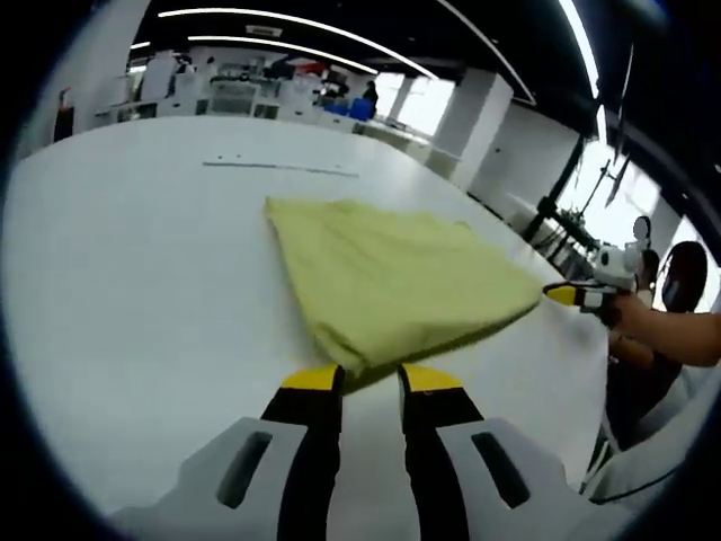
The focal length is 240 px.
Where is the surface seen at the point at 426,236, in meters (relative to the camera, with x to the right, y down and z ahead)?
(0.074, -0.041, 0.306)

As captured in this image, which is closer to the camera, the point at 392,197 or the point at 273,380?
the point at 273,380

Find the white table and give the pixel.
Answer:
(135,293)

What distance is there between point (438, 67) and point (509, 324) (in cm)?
566.6

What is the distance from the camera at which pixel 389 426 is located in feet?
0.372

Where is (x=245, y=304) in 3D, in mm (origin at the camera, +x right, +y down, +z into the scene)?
(-84, 25, 143)

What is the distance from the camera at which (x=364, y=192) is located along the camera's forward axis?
0.375m

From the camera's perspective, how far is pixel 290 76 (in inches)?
166.01

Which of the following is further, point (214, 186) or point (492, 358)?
point (214, 186)

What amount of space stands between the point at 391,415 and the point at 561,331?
0.967ft

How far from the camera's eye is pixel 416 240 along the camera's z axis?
0.282 m

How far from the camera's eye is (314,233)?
0.219 meters

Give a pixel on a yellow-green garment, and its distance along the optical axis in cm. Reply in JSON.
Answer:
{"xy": [394, 276], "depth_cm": 21.0}

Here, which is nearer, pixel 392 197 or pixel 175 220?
pixel 175 220

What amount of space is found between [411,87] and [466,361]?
6.261 m

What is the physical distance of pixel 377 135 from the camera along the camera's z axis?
2.773 metres

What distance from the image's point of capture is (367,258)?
0.719 feet

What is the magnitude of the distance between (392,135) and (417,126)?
2.543 meters

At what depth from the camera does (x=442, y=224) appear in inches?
14.30
